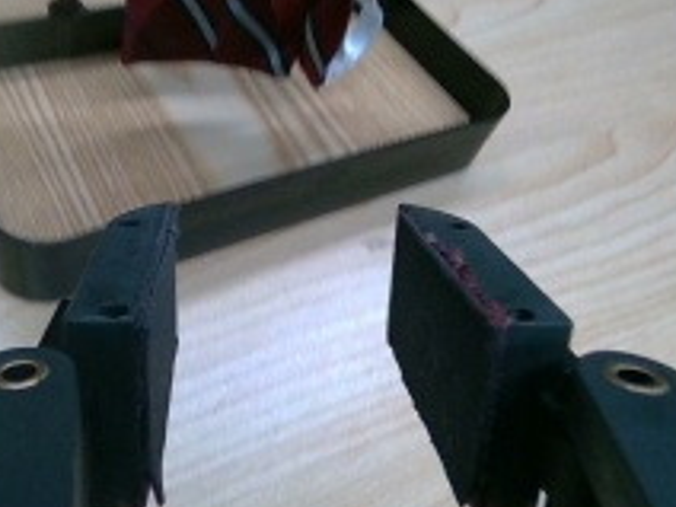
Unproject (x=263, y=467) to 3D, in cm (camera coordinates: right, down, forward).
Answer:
(-2.1, 5.8, 19.0)

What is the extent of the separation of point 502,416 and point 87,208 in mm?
166

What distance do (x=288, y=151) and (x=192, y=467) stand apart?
11.9 centimetres

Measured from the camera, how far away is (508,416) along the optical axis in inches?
3.12

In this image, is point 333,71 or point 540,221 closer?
point 333,71

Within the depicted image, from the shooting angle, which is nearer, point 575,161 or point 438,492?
point 438,492

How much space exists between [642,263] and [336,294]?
0.418ft

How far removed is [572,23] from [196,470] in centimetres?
31.8

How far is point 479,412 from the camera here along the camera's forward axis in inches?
3.15

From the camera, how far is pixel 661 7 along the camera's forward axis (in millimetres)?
430

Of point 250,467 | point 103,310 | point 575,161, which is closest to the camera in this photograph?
point 103,310

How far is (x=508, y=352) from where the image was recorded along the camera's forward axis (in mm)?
76

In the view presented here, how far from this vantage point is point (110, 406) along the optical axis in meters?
0.072

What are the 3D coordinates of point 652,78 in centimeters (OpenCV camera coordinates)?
(15.6, -8.9, 37.6)

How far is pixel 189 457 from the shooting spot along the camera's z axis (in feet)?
0.606

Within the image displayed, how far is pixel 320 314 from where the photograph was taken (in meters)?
0.226

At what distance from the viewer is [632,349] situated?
25.8 cm

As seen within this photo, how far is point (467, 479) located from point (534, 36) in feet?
1.073

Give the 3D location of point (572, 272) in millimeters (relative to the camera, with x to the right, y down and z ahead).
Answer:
(84, 7, 272)

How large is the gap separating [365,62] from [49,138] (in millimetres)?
140

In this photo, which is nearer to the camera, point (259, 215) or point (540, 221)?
point (259, 215)

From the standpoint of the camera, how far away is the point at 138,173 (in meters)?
0.225

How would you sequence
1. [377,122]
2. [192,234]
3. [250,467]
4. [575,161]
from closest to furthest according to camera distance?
[250,467] → [192,234] → [377,122] → [575,161]
